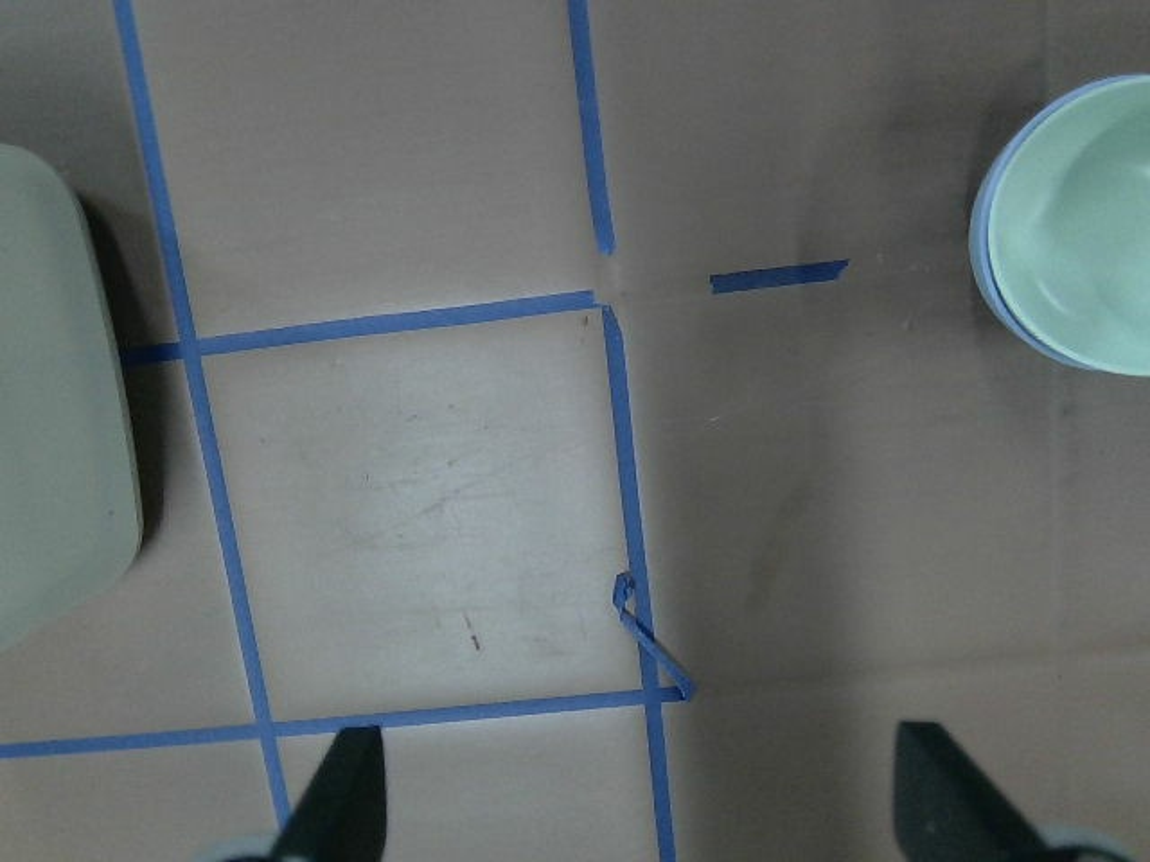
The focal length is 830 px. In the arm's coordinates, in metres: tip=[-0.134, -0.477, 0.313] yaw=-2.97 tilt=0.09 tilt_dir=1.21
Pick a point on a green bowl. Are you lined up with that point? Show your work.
Green bowl: at (1068, 241)
Where the gripper would land: (627, 431)
Offset right in the picture: about 0.228 m
Offset up in the picture: about 0.103 m
Picture right, in the arm's axes = (cos(yaw), sin(yaw)) = (cos(-2.97), sin(-2.97)) = (-0.985, -0.171)
Picture up, in the arm's axes = (-sin(yaw), cos(yaw)) = (0.171, -0.985)
Move = offset right * picture right + offset up * picture up = 0.228 * (-0.985, -0.171) + 0.103 * (0.171, -0.985) = (-0.207, -0.140) m
Goal = tip + move = (-0.134, -0.477) + (-0.207, -0.140) = (-0.341, -0.617) m
Distance to move = sqrt((-0.207)^2 + (-0.140)^2) = 0.250 m
Lined up (within 0.02 m)? 0.250 >= 0.02, so no
